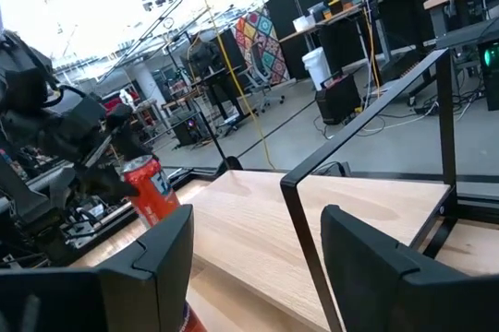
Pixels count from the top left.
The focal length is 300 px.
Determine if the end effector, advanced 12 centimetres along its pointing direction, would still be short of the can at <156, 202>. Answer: Yes.
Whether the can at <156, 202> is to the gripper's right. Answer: No.
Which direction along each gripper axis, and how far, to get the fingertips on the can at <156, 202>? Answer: 12.1 centimetres to the left, 14.9 centimetres down, 30.0 centimetres forward.
